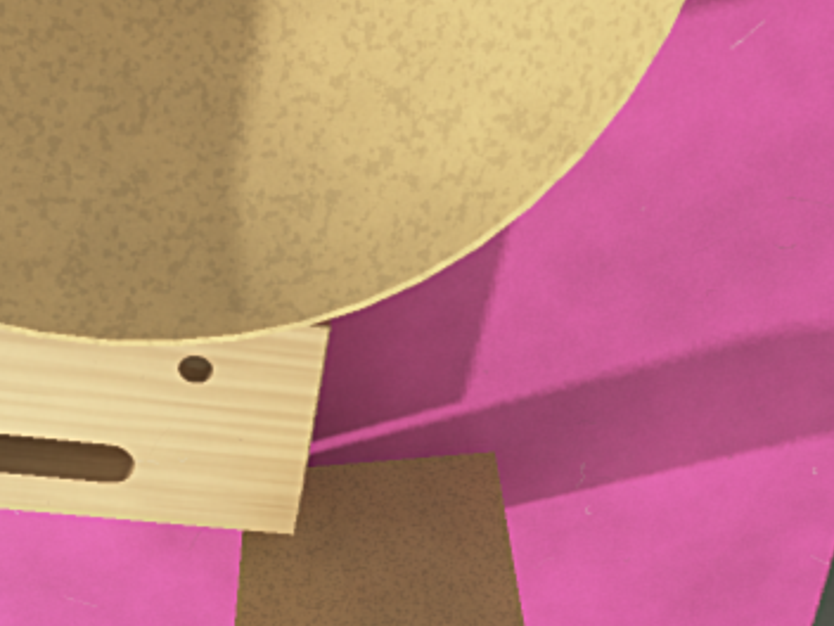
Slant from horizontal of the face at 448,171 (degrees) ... 58 degrees
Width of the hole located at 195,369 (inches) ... 0.3 inches
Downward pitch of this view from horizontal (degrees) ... 56 degrees
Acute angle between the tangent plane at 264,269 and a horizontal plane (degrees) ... 58 degrees
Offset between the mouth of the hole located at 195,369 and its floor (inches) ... 0.2 inches
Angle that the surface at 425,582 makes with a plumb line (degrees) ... 0 degrees
